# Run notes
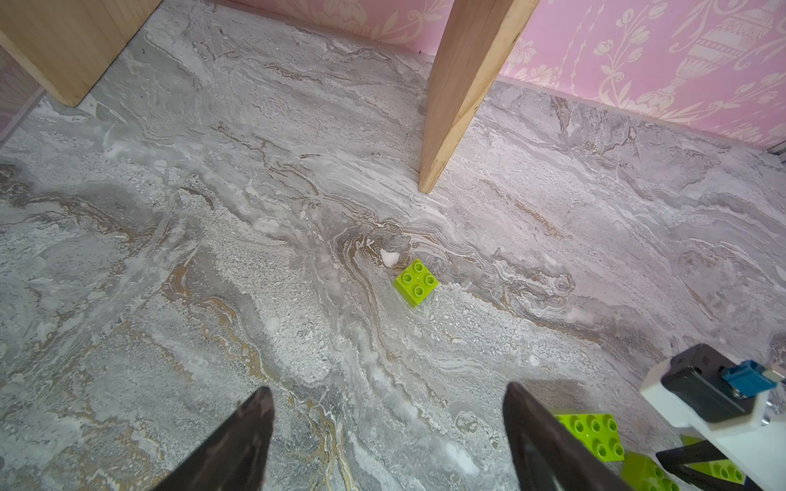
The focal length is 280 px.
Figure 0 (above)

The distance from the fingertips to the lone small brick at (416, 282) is eighteen centimetres.
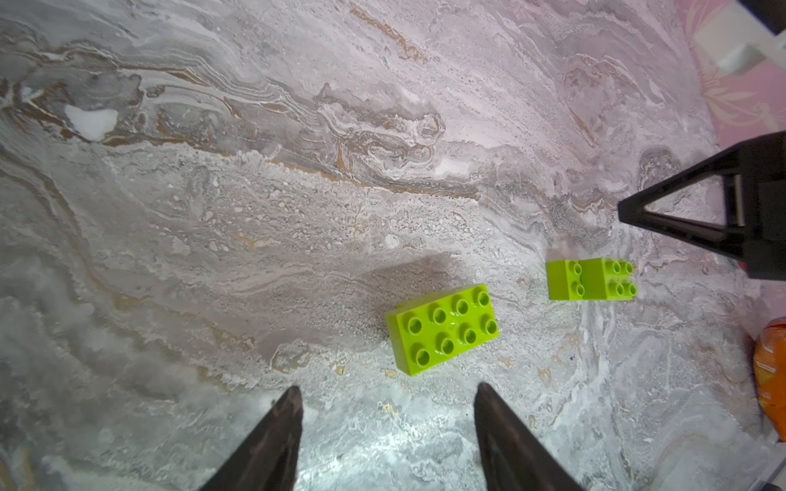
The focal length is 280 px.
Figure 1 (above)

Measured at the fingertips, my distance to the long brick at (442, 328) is seven centimetres.
